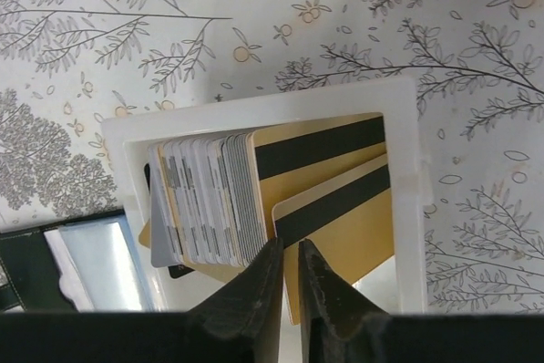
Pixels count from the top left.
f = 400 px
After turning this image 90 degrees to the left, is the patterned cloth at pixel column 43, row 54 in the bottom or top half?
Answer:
Bottom.
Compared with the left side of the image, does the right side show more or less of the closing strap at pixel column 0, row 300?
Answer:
Less.
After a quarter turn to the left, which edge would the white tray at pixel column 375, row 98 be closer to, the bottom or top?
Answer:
Top.
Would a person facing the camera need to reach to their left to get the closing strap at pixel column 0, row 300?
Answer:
No.
